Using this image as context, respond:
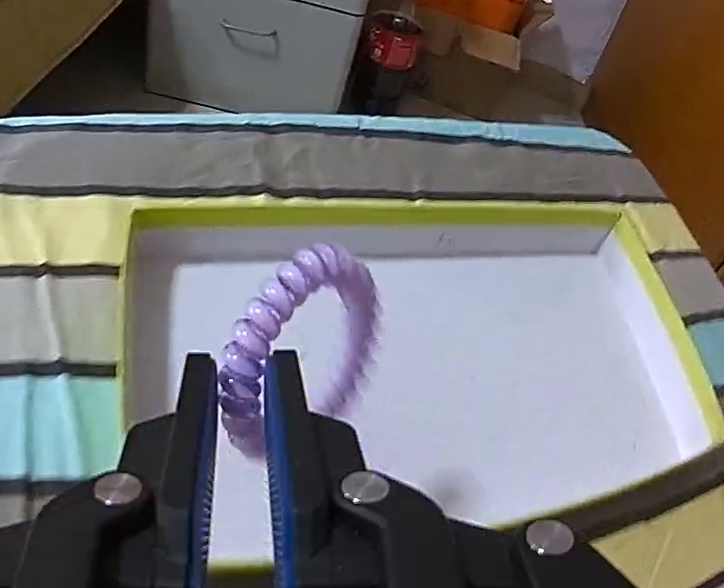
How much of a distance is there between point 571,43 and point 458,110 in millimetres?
408

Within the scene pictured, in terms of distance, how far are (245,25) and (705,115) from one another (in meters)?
0.825

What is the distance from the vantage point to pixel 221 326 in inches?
10.12

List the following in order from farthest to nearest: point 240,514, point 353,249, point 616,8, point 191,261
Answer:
point 616,8, point 353,249, point 191,261, point 240,514

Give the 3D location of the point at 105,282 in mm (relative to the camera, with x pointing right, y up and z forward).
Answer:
(-115, 3, 254)

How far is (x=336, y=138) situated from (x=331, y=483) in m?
0.300

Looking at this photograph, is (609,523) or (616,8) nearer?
(609,523)

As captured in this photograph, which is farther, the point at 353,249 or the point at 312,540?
the point at 353,249

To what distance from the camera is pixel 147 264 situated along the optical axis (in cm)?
26.2

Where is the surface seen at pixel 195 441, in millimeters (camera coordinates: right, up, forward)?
(-24, -23, 87)

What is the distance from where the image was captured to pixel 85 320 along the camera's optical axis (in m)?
0.240

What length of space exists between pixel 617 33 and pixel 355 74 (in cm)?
68.8

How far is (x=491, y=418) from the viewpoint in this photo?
0.889 feet

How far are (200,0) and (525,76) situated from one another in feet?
2.923

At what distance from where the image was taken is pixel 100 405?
0.221 m

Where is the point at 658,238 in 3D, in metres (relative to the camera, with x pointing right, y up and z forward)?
(0.215, 0.032, 0.395)

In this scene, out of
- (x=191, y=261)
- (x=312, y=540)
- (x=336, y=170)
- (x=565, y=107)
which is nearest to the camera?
(x=312, y=540)

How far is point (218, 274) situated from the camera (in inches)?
10.75

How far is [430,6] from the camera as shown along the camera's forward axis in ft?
3.659

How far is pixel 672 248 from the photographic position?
393 millimetres

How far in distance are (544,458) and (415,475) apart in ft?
0.218

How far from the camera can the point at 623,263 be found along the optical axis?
340 millimetres
